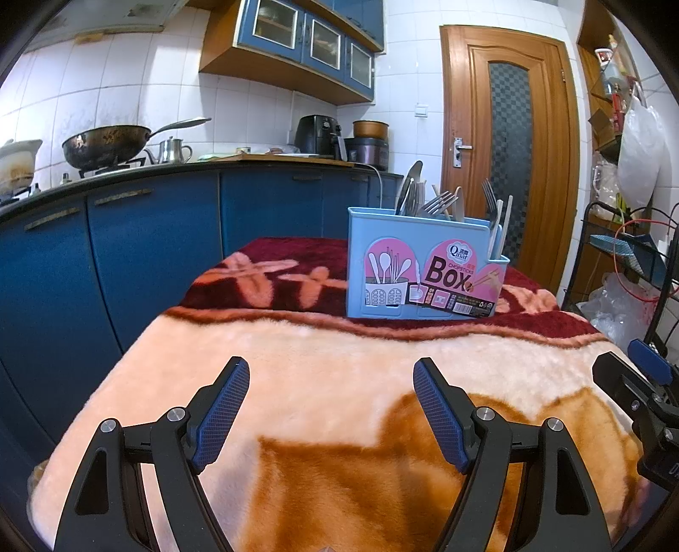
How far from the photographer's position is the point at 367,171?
4.005 feet

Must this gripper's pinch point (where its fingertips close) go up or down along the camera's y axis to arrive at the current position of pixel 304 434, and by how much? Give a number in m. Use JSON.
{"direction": "down", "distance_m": 0.051}

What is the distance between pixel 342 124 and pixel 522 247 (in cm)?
146.1

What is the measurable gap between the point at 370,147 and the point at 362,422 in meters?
1.531

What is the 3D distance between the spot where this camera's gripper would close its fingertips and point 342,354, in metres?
0.081

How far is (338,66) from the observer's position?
106.2 centimetres

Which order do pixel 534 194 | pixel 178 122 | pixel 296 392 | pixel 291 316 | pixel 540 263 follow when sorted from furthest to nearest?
pixel 540 263, pixel 534 194, pixel 178 122, pixel 291 316, pixel 296 392

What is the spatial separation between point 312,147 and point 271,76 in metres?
0.479

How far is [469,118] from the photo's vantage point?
1091mm

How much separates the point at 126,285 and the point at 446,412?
694 mm

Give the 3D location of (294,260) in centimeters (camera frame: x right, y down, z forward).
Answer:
(-6.5, -5.0, 42.5)

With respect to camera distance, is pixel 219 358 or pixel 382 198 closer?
pixel 219 358

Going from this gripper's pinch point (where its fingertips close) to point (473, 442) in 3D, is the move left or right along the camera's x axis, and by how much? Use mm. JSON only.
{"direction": "right", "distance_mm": 42}

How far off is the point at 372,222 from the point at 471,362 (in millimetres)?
155

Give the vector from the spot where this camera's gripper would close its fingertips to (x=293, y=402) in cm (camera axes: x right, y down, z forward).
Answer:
(-2.7, 4.0, 3.2)

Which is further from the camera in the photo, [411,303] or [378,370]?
[411,303]

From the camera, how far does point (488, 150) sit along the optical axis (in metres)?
1.114

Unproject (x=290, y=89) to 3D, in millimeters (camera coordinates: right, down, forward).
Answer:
(-263, -1204, 1217)

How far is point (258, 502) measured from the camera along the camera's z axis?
0.096 m

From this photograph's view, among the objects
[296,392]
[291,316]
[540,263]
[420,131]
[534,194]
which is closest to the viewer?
[296,392]

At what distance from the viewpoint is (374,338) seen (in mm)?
231

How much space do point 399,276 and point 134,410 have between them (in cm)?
26.0

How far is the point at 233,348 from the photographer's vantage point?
0.208m

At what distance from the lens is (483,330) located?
24.6 cm

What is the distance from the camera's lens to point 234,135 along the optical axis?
1.078 meters

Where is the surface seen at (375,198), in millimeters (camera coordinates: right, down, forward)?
(229, -513, 1378)

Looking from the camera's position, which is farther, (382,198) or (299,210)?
(382,198)
